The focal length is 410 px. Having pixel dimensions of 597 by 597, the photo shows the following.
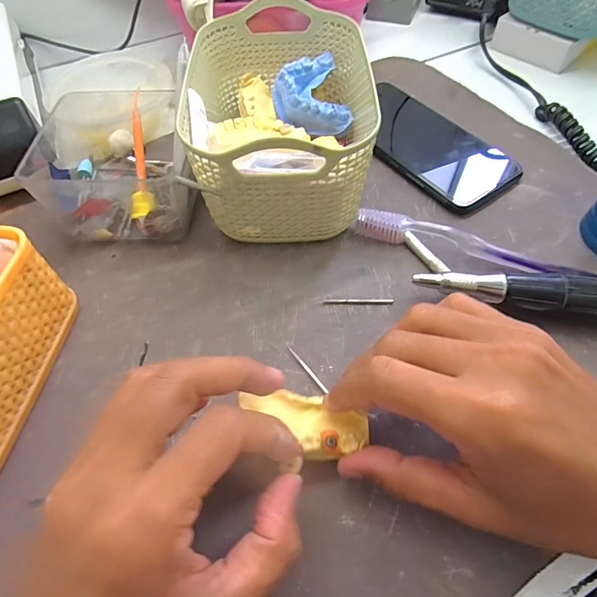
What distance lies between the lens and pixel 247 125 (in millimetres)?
301

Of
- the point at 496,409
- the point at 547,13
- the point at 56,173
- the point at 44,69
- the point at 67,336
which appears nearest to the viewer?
the point at 496,409

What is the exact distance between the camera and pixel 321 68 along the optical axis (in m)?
0.317

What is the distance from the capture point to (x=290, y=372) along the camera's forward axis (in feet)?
0.776

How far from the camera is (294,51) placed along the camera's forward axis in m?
0.326

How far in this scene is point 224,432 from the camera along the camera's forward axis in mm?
138

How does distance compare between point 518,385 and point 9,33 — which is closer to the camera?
point 518,385

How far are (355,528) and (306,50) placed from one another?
0.333 m

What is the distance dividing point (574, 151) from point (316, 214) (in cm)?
23.2

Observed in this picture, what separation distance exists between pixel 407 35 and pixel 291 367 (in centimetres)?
46.2

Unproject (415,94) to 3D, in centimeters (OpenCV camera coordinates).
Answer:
(10.8, -18.8, 37.6)

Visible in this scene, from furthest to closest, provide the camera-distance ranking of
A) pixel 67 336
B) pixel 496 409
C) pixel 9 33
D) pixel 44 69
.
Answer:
pixel 44 69 > pixel 9 33 > pixel 67 336 > pixel 496 409

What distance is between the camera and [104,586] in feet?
0.363

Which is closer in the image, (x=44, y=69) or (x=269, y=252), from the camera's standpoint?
(x=269, y=252)

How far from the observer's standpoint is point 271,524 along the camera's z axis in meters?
0.153

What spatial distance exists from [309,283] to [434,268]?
83 millimetres

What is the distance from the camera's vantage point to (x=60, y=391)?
9.24 inches

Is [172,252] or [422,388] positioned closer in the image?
[422,388]

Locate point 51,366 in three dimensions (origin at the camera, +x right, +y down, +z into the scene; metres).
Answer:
(-0.145, 0.040, 0.239)

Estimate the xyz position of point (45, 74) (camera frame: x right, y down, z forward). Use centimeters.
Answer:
(-26.0, -23.1, 42.0)

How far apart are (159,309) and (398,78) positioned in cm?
31.9

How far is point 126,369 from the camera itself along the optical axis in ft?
0.779

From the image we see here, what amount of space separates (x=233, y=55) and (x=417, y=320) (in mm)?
267
